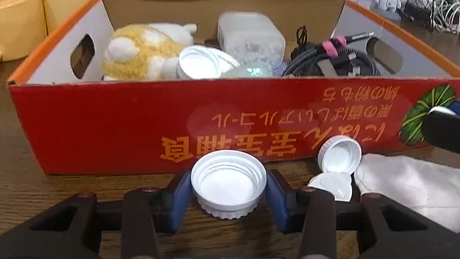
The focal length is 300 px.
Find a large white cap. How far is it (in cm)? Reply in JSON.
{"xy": [228, 188], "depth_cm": 15.1}
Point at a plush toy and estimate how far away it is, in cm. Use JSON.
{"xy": [144, 52], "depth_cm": 21.4}
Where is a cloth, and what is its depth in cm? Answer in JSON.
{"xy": [419, 195], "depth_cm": 15.8}
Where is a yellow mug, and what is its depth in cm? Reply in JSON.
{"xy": [8, 28], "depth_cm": 29.6}
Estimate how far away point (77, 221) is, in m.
0.075
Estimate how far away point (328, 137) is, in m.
0.187
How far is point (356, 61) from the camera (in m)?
0.247
